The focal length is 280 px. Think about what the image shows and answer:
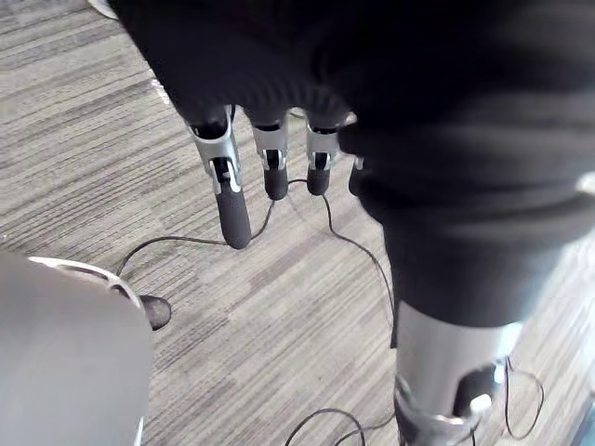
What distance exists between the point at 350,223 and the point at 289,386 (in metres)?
0.415

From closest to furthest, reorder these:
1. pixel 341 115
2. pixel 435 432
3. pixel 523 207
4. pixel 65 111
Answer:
pixel 523 207
pixel 435 432
pixel 341 115
pixel 65 111

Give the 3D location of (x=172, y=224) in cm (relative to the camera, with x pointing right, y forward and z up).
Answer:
(-28.1, 60.1, 1.8)

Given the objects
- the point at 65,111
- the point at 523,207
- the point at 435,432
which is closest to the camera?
the point at 523,207

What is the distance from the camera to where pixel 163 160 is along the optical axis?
0.602m

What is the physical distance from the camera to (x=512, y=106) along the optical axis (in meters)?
0.050

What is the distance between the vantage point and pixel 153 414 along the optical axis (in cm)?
54.0

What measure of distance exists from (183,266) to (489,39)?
2.001 ft

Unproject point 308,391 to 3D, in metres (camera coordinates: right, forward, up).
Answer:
(0.008, 0.680, -0.381)

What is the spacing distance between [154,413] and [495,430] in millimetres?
959

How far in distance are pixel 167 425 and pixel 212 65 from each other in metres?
0.684

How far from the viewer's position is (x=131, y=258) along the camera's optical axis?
0.543m

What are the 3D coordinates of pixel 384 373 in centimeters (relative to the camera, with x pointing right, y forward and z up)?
(21.7, 77.5, -38.3)

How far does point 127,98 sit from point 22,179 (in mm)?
246

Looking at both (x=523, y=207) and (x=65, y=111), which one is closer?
(x=523, y=207)

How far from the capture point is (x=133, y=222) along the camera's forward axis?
57.5 centimetres

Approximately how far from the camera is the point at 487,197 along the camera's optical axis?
0.055m

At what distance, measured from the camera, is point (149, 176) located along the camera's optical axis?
1.922 feet

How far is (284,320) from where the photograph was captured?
65.4cm

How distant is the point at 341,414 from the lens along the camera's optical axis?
71.7cm

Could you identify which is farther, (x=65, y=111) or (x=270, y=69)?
(x=65, y=111)

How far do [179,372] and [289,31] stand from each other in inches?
25.61

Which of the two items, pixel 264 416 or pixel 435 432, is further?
pixel 264 416
